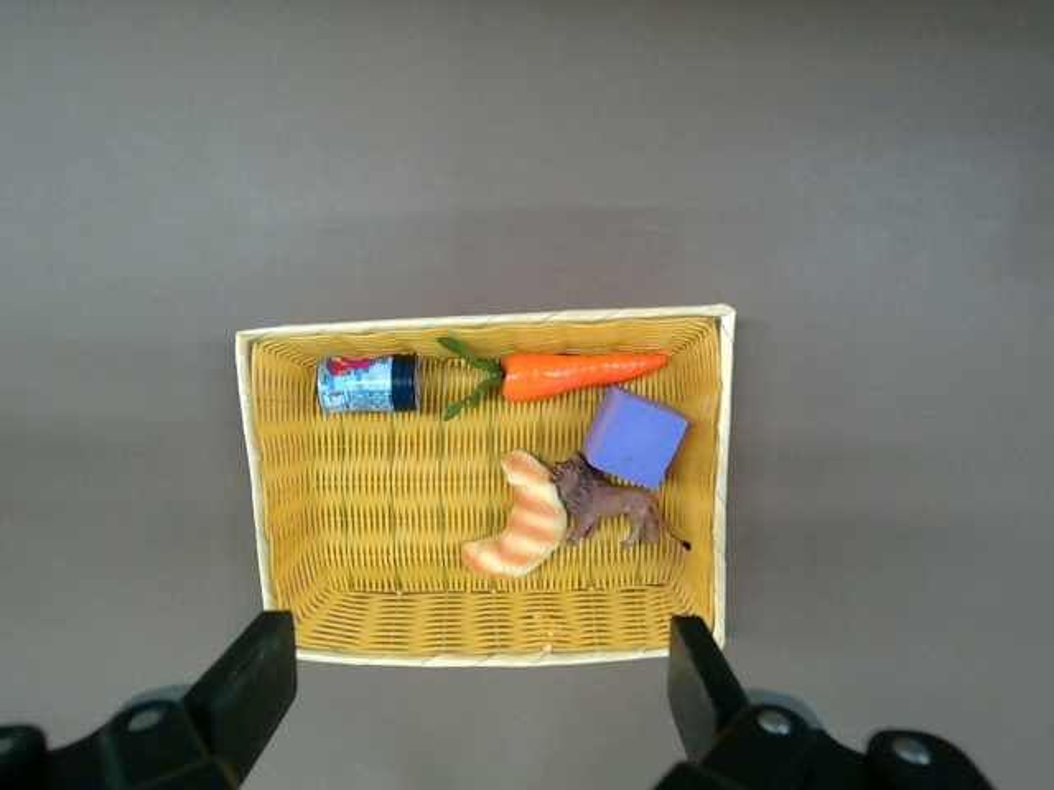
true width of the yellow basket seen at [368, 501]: 38.3 centimetres
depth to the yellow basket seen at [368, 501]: 57.8 centimetres
